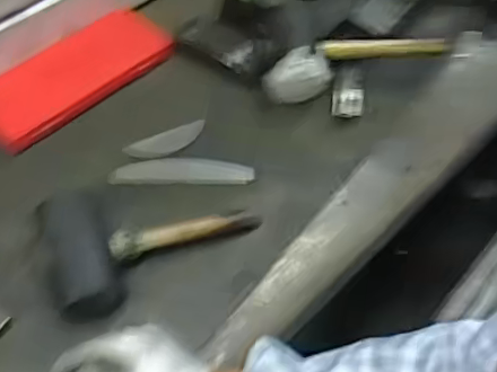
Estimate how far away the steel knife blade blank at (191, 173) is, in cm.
73.2
